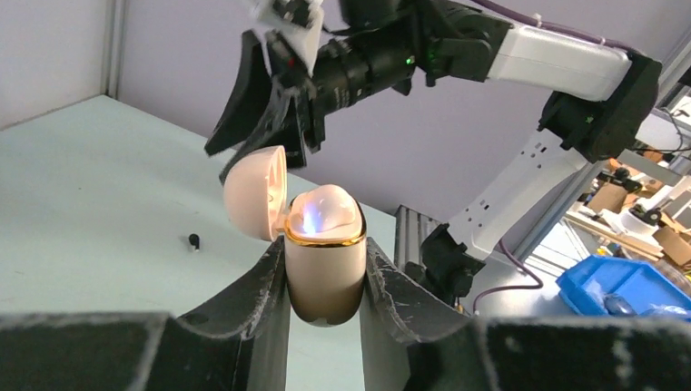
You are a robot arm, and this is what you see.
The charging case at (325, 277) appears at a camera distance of 10 cm.
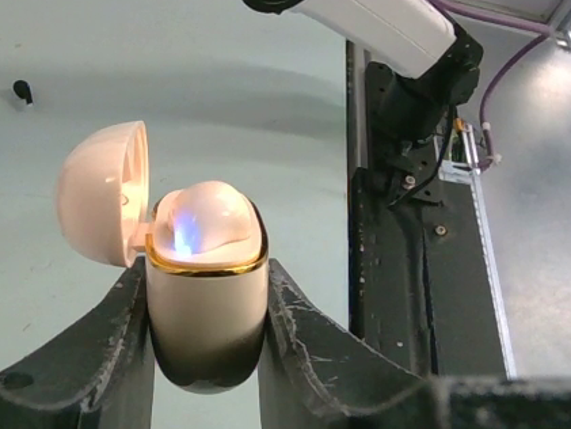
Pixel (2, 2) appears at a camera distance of 61 cm.
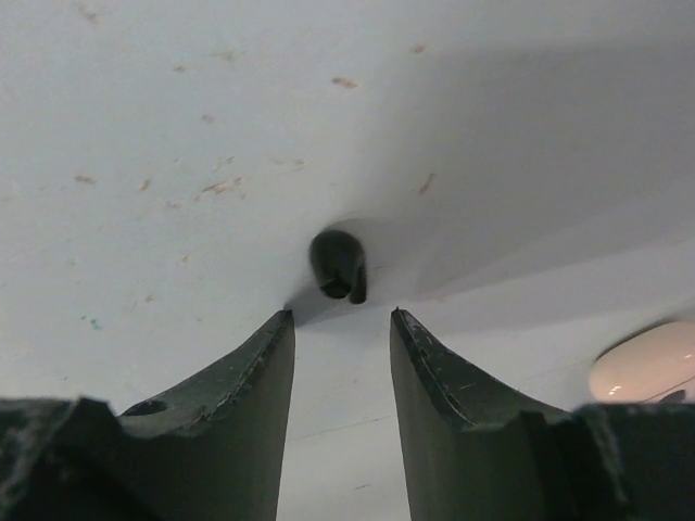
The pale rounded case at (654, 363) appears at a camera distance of 19 cm.
